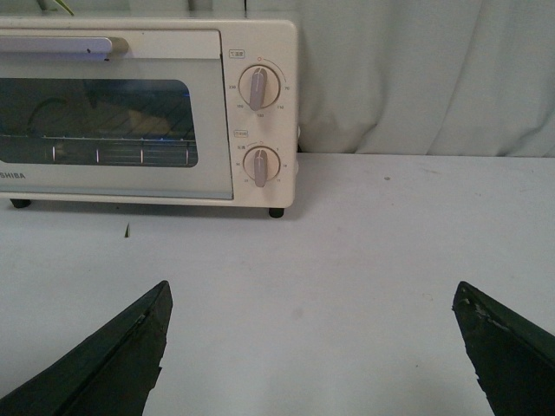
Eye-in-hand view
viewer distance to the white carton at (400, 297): Not in frame.
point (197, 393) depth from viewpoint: 9in.
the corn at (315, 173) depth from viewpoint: Not in this picture.
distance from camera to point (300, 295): 12in.
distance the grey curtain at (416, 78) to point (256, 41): 12in.
